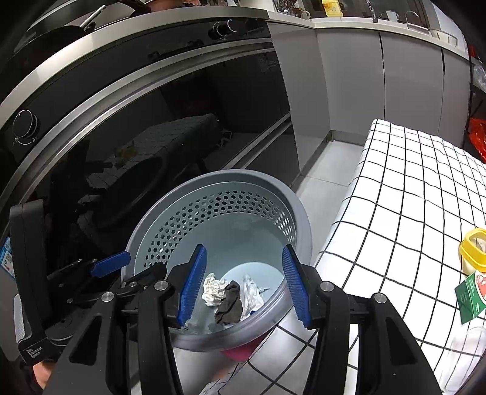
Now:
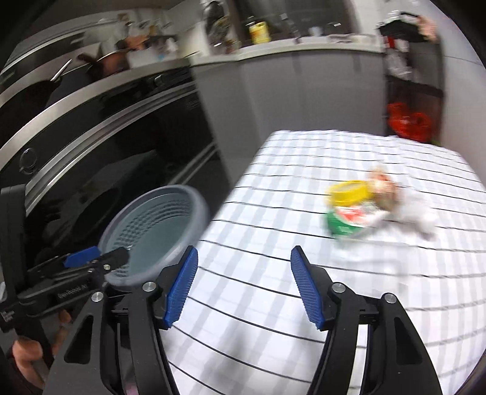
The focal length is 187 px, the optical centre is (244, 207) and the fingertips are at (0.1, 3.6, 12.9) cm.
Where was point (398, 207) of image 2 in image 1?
out of view
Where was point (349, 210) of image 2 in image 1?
[484, 279]
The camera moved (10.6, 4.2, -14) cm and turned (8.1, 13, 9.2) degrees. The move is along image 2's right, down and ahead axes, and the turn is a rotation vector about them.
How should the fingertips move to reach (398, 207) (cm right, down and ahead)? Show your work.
In image 1: out of view, so can't triangulate
Depth by eye ≈ 19.7 cm
Right of the camera ≈ 21.7 cm
Down from the camera ≈ 0.0 cm
Offset = (right, down, depth) − fingertips = (21.7, 0.0, 19.7) − (0.1, 3.6, 12.9) = (21.6, -3.6, 6.8) cm
Would the fingertips close on that exact spot? no
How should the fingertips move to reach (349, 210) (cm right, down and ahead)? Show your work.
In image 1: (484, 279)
Lens distortion: too large to triangulate
Depth by eye ≈ 23.3 cm
Right of the camera ≈ 14.7 cm
Down from the camera ≈ 0.4 cm
Offset = (right, down, depth) − fingertips = (14.7, 0.4, 23.3) − (0.1, 3.6, 12.9) = (14.6, -3.2, 10.4) cm
Would the fingertips close on that exact spot? no
